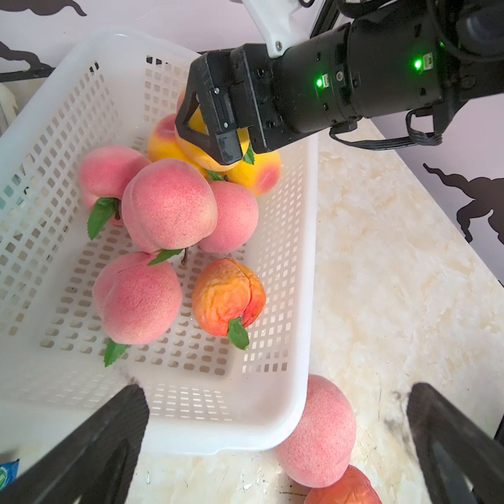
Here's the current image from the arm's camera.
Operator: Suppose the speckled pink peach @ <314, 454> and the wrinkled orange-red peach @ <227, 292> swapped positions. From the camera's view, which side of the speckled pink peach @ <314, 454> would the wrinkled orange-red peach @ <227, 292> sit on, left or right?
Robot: right
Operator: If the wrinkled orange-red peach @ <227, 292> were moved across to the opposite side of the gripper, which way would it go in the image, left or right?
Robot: right
